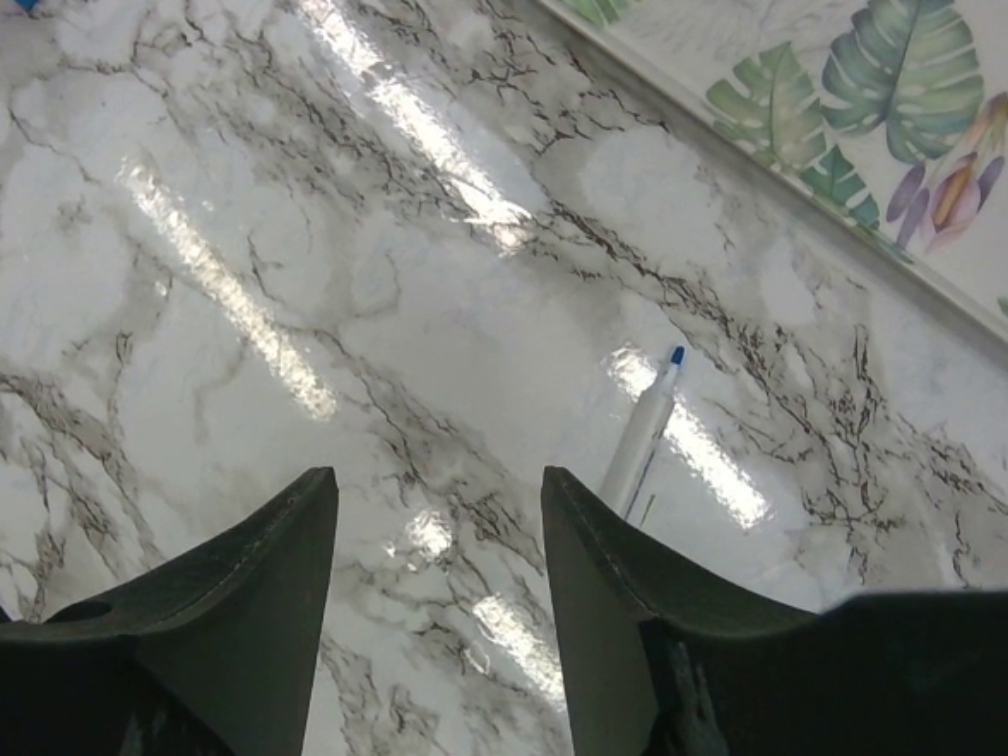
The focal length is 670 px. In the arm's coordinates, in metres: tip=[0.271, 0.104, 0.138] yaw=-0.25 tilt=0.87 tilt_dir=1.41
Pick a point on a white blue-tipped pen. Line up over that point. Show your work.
White blue-tipped pen: at (640, 435)
Going straight down, the gripper lands at: (484, 440)
Offset right in the image ≈ 0.062 m
Offset up in the image ≈ 0.002 m
Image right, in the arm's axes = (cos(yaw), sin(yaw)) = (cos(-0.25), sin(-0.25)) = (0.969, -0.247)
Image up, in the arm's axes = (-sin(yaw), cos(yaw)) = (0.247, 0.969)
Move = offset right × image right + offset up × image up = 0.062 × (0.969, -0.247) + 0.002 × (0.247, 0.969) = (0.061, -0.013) m
New position = tip + move = (0.271, 0.104) + (0.061, -0.013) = (0.332, 0.091) m
Length of the move = √(0.061² + (-0.013)²) = 0.062 m
Lined up before moving (within 0.02 m)? 0.062 ≥ 0.02, so no
